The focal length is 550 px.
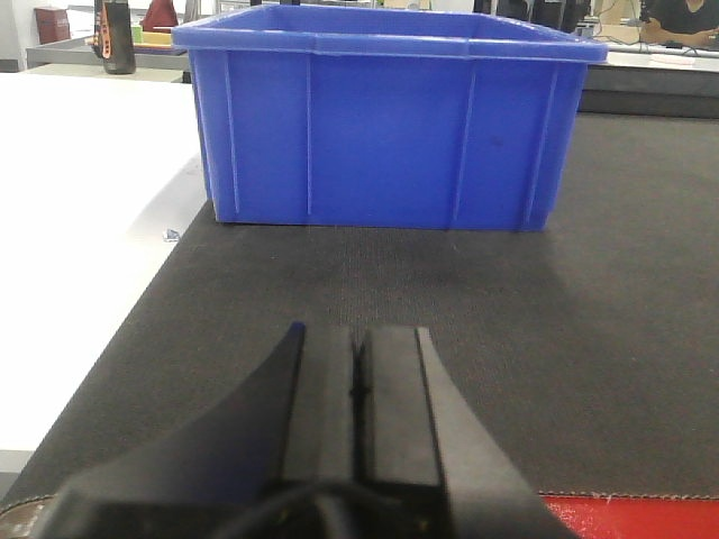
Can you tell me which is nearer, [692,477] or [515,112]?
[692,477]

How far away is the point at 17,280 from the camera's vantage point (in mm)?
460

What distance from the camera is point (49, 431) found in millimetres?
276

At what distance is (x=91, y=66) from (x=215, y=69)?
1.258m

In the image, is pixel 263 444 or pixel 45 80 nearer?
pixel 263 444

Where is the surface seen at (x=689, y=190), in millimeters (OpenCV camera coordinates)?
(413, -66, 671)

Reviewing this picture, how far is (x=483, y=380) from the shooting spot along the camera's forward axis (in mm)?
321

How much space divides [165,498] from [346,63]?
416mm

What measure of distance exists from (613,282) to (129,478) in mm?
441

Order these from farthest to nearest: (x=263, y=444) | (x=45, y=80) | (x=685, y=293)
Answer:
(x=45, y=80) → (x=685, y=293) → (x=263, y=444)

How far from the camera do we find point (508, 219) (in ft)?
1.675

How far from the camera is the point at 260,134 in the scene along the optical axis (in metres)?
0.467

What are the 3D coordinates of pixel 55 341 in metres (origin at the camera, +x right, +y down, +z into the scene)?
(-0.197, 0.066, 0.379)

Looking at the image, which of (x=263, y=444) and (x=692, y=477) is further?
(x=692, y=477)

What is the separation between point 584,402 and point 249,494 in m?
0.288

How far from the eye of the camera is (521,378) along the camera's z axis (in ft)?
1.060

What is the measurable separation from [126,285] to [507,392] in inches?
12.13

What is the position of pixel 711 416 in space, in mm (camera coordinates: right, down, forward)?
(198, 93, 301)

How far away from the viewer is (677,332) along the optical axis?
0.376 m

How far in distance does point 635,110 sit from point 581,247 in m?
0.735

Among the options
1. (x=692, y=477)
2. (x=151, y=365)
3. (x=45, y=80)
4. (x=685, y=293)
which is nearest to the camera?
(x=692, y=477)

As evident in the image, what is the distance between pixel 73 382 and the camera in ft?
1.121

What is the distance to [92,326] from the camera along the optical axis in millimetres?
398
